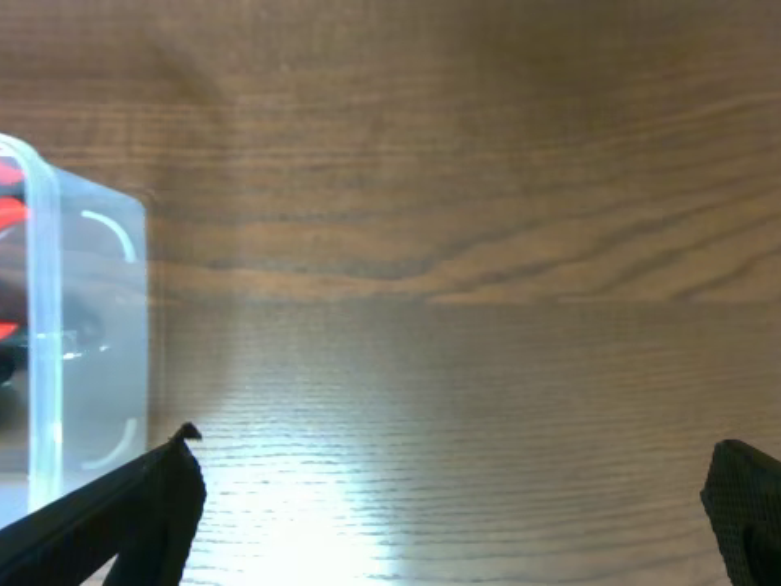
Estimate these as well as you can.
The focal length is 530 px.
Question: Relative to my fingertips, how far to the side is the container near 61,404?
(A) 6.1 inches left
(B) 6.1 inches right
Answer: (A)

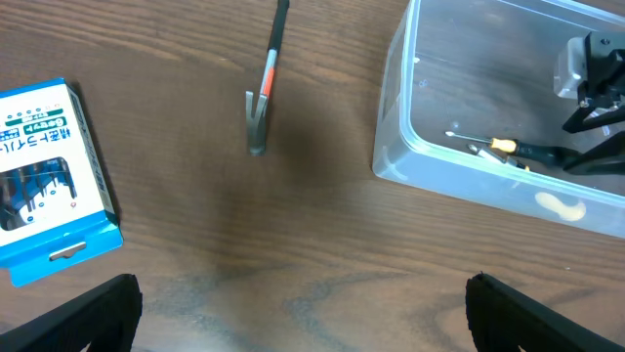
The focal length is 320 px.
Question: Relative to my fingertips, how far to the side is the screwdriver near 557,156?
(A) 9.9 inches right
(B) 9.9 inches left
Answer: (A)

